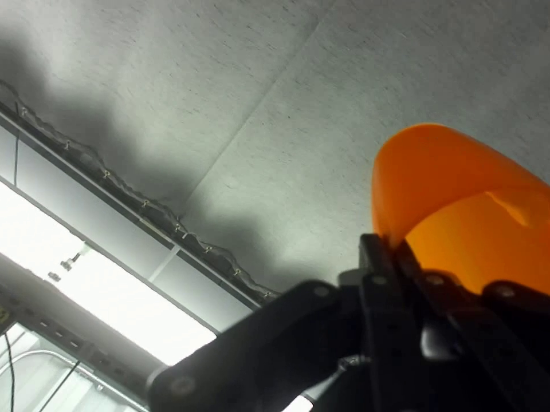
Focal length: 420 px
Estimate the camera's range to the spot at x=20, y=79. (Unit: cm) Around 163.0 cm.
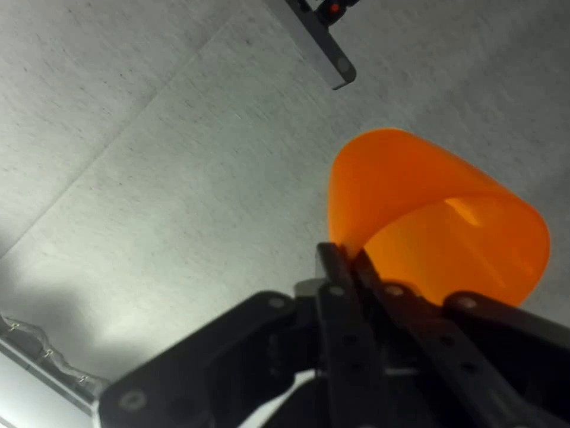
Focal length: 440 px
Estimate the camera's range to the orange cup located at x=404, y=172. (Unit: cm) Around 16.0 cm.
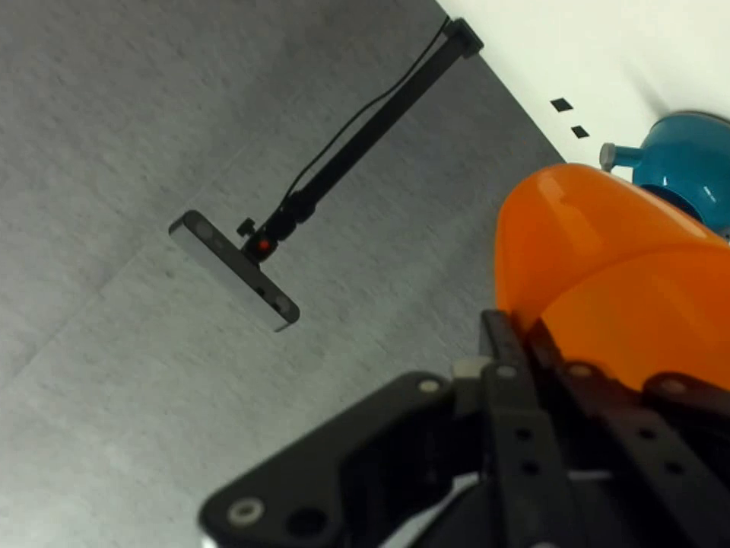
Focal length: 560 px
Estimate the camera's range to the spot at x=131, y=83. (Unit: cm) Around 104.3 cm.
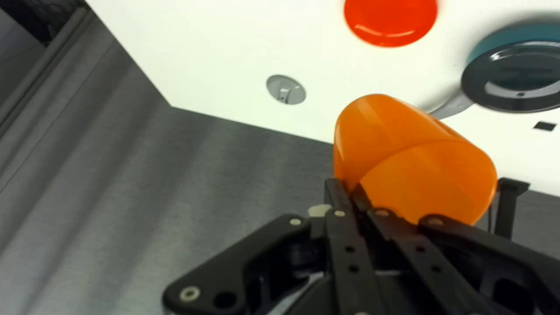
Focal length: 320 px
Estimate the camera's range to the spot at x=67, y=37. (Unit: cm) Around 154.7 cm.
